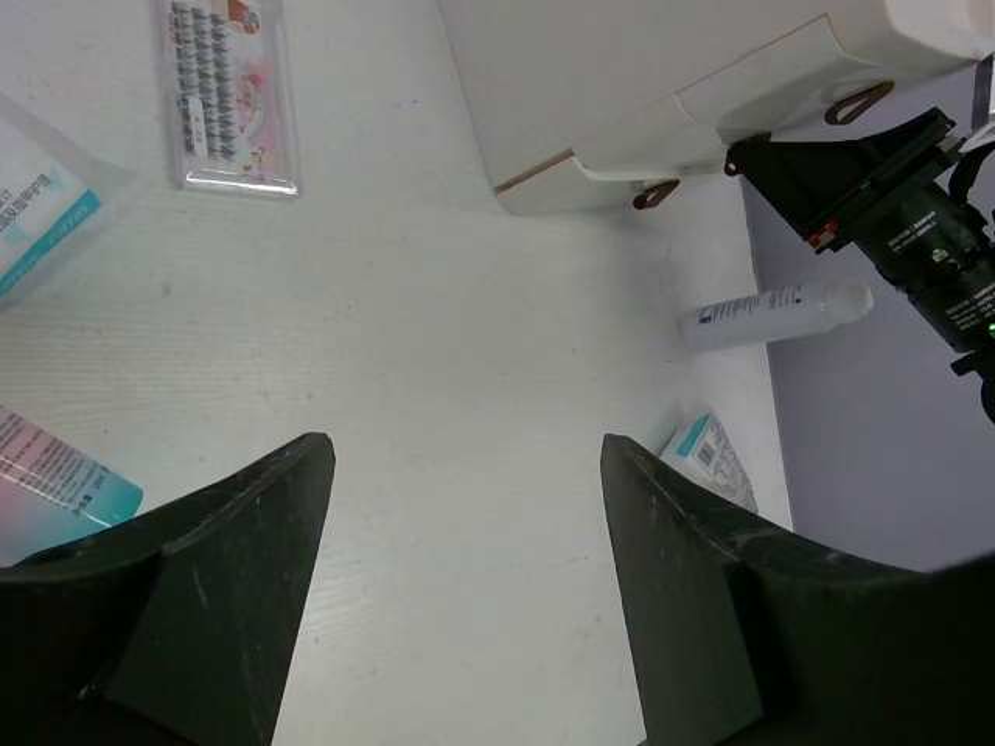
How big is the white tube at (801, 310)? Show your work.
Physical span ≈ 15.5 cm
Endpoints: (682, 331), (872, 298)
Span in pixels = √((872 - 682)² + (331 - 298)²) = 193 px
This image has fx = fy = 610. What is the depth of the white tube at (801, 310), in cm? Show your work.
Distance = focal length × physical span / span in pixels = 610 × 15.5 / 193 = 49.0 cm
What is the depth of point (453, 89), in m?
0.43
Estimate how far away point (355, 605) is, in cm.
33.9
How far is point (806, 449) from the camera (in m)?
0.71
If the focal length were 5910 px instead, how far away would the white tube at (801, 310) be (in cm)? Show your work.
Distance = focal length × physical span / span in pixels = 5910 × 15.5 / 193 = 474.6 cm
